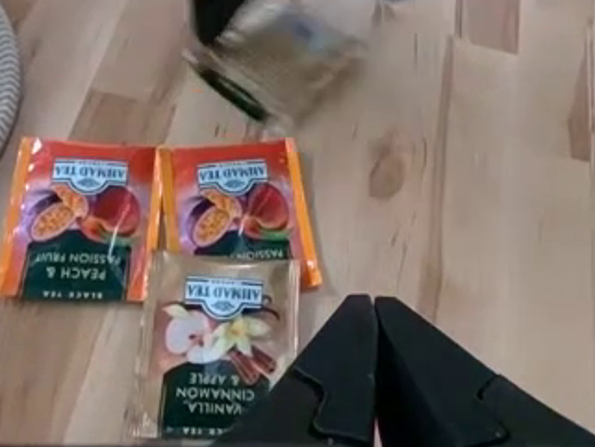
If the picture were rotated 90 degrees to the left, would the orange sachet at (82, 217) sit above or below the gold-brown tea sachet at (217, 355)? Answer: below
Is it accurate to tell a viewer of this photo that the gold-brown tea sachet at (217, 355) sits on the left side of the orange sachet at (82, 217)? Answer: no
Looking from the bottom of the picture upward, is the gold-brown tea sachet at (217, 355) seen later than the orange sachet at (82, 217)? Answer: no
